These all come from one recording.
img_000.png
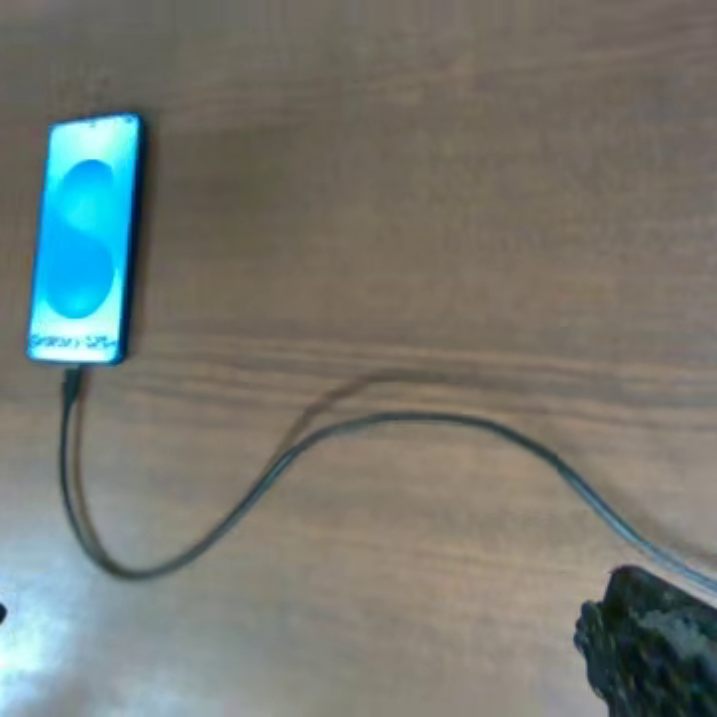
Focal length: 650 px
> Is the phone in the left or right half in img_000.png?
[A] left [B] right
A
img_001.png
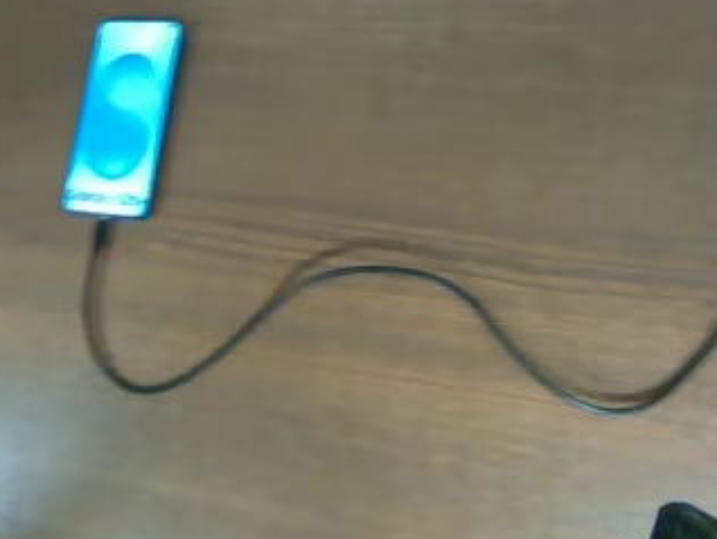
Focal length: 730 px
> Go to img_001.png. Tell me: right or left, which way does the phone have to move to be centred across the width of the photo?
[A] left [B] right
B
